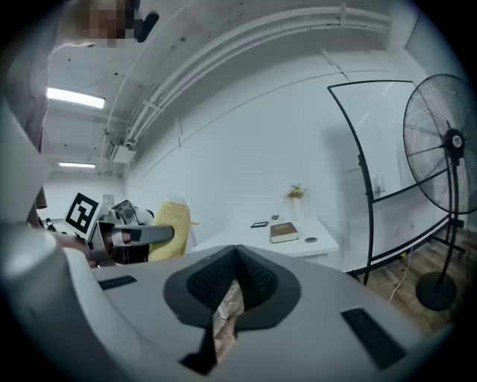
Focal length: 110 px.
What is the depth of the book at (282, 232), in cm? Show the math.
Actual span ≈ 16.7 cm
Endpoints: (269, 234), (297, 230)
Span in pixels = sqrt((297 - 269)^2 + (234 - 230)^2) = 28 px
Depth = focal length * actual span / span in pixels = 110 * 16.7 / 28 = 65.6 cm
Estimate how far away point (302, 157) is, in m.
0.957
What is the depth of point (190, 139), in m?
1.627
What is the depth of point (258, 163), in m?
1.145
